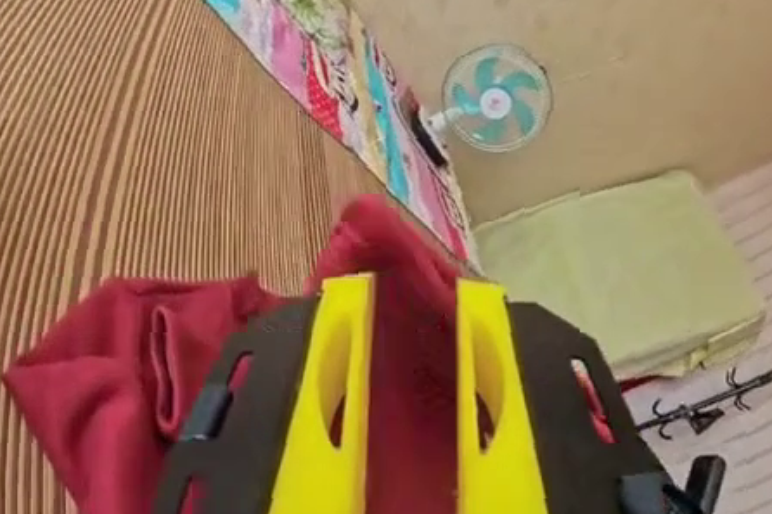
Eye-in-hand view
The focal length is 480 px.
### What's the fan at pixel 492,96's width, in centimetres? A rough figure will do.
45 centimetres

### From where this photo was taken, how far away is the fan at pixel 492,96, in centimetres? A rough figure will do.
187 centimetres

